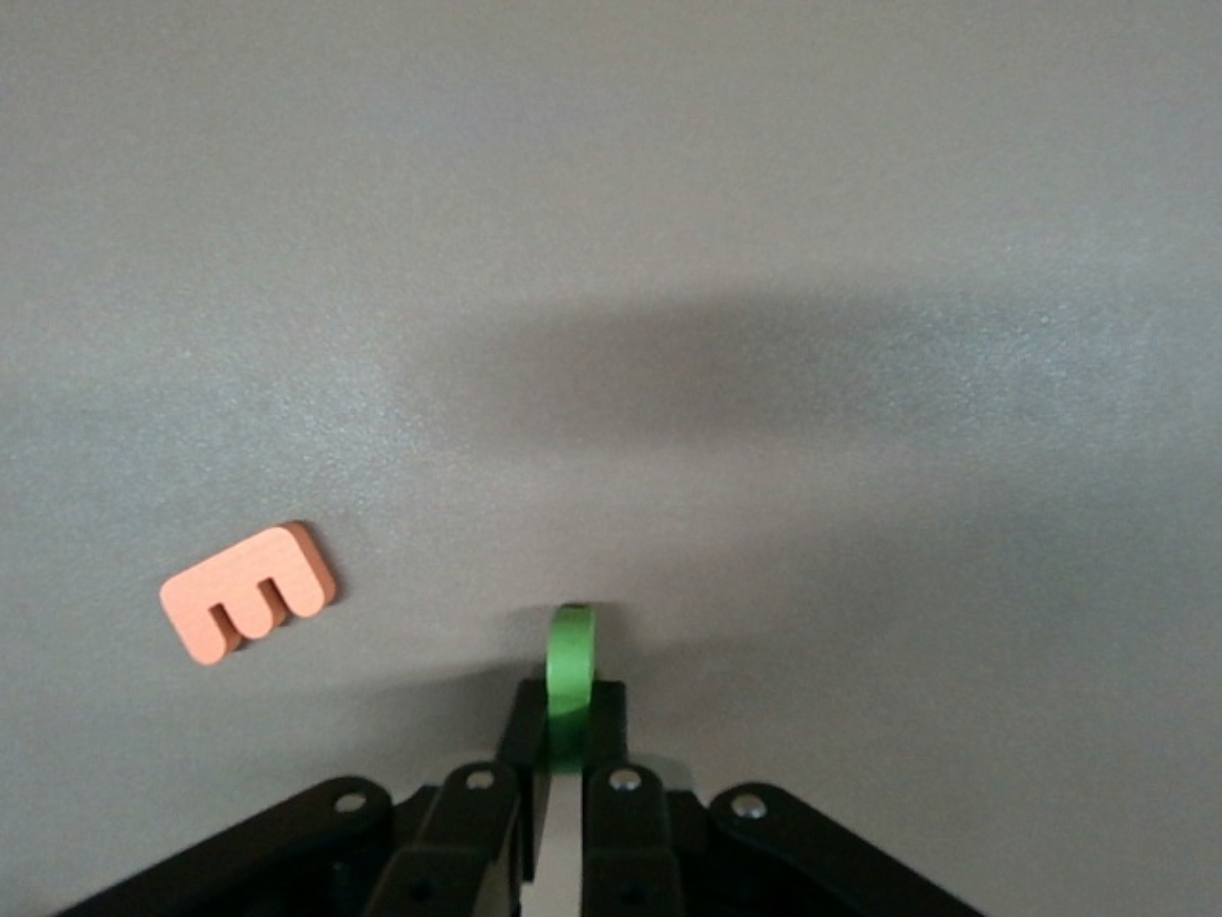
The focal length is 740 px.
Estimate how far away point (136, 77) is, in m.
0.151
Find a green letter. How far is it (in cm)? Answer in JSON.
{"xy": [569, 660], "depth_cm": 14.7}
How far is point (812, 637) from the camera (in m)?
0.166
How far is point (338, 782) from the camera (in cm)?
11.2
